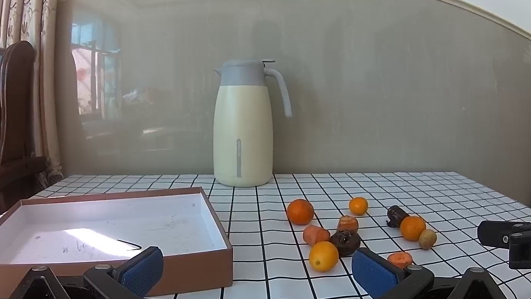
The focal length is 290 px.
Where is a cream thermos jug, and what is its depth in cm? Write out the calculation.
Location: (242, 115)
Opposite edges: (250, 186), (254, 60)
Size in the image = √((254 - 250)² + (186 - 60)²) = 126 px
Physical size ≈ 26.3 cm
Distance = focal length · physical size / size in the image = 290 · 26.3 / 126 = 60.5 cm
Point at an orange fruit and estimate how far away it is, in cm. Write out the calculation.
Location: (323, 257)
Opposite edges: (309, 263), (337, 249)
Size in the image = √((337 - 309)² + (263 - 249)²) = 31 px
Physical size ≈ 3.4 cm
Distance = focal length · physical size / size in the image = 290 · 3.4 / 31 = 31.8 cm
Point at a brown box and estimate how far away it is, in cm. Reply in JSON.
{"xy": [69, 234], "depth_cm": 35.6}
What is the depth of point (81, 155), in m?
0.709
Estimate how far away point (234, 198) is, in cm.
54.5
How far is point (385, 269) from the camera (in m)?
0.103
